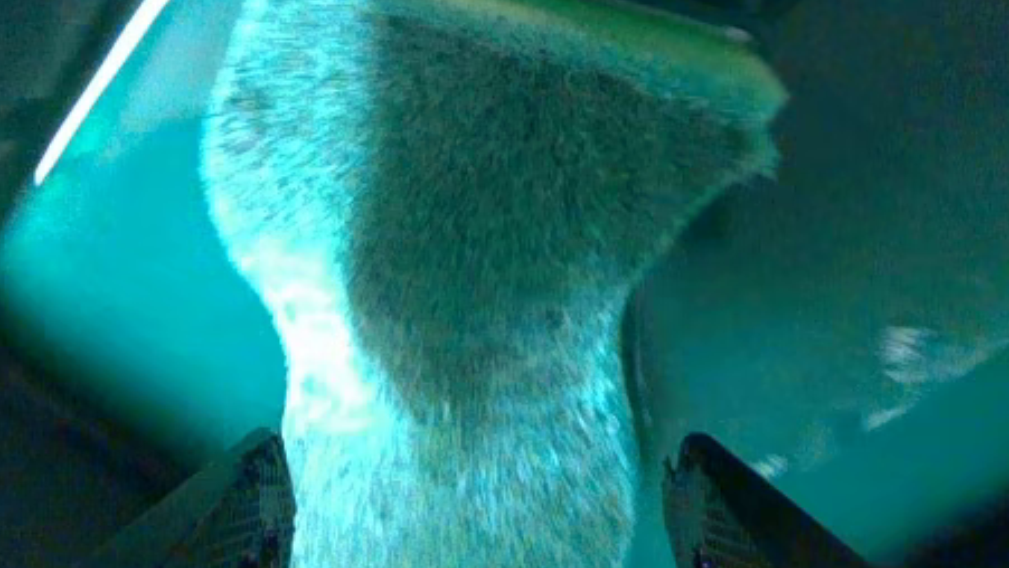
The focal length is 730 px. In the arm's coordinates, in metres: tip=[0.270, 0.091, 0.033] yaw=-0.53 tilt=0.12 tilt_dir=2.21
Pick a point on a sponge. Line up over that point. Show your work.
Sponge: pixel (475, 213)
Spot straight below the gripper: (486, 388)
Error right in the picture ≈ -0.002 m
Error up in the picture ≈ 0.028 m
Picture right, in the arm's axes = (cos(yaw), sin(yaw)) = (cos(-0.53), sin(-0.53)) = (0.863, -0.506)
Picture up, in the arm's axes = (-sin(yaw), cos(yaw)) = (0.506, 0.863)
Move = error right × picture right + error up × picture up = -0.002 × (0.863, -0.506) + 0.028 × (0.506, 0.863) = (0.012, 0.025) m
Target = tip + move = (0.270, 0.091) + (0.012, 0.025) = (0.282, 0.116) m
Distance to move = √(0.012² + 0.025²) = 0.028 m
Lined up already (within 0.02 m)? 0.028 ≥ 0.02, so no
